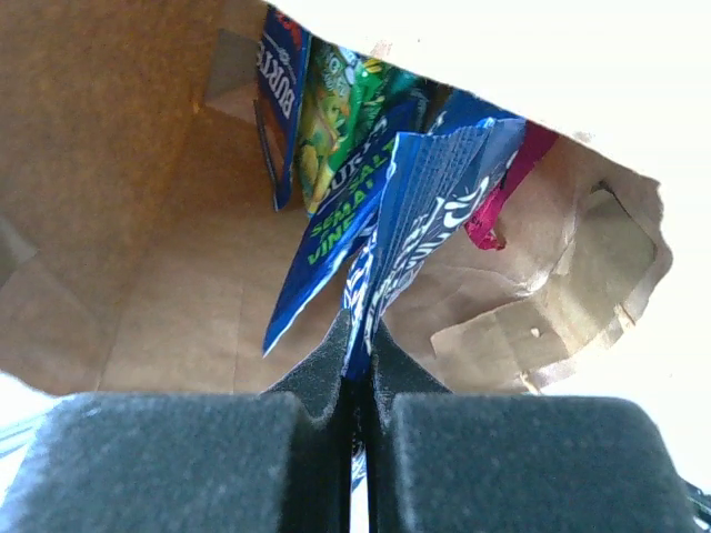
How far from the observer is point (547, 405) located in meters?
0.03

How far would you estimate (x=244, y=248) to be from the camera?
327 mm

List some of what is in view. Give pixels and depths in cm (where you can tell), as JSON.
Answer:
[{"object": "blue packet", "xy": [282, 77], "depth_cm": 33.2}, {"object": "blue-white pouch", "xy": [428, 211]}, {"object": "pink wrapper", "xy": [486, 222]}]

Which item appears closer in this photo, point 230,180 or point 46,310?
point 46,310

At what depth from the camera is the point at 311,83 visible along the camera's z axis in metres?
0.33

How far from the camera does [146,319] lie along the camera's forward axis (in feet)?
0.85

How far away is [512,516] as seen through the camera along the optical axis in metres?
0.03

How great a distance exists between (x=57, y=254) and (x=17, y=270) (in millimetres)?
28

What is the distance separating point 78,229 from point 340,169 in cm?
16.4

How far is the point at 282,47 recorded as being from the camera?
1.064ft

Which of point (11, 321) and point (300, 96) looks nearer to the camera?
point (11, 321)

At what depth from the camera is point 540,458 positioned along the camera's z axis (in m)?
0.03

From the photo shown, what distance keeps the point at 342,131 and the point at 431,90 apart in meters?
0.07

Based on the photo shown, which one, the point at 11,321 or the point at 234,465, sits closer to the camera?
the point at 234,465

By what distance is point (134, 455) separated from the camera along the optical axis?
0.03m

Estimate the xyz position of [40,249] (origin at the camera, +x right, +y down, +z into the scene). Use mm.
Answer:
(-148, -11, 197)

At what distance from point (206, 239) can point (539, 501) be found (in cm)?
31.9

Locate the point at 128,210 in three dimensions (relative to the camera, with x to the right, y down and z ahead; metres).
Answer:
(-0.148, -0.039, 0.272)
